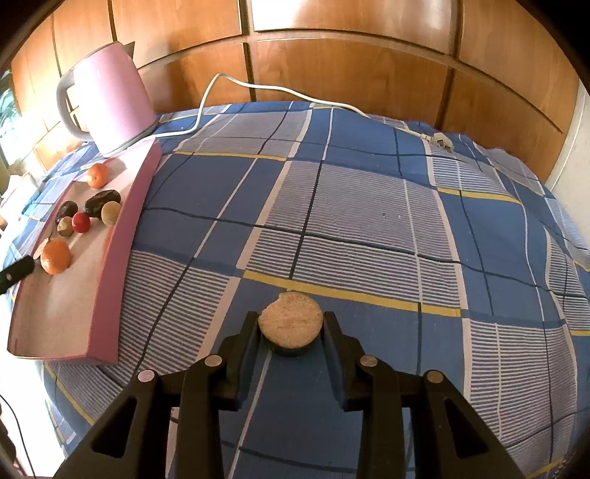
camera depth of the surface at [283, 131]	0.29 meters.
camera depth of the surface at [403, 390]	0.06 meters.
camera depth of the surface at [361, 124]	0.27 meters.
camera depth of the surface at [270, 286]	0.15 meters.
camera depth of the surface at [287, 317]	0.11 meters.
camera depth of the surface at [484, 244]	0.17 meters.
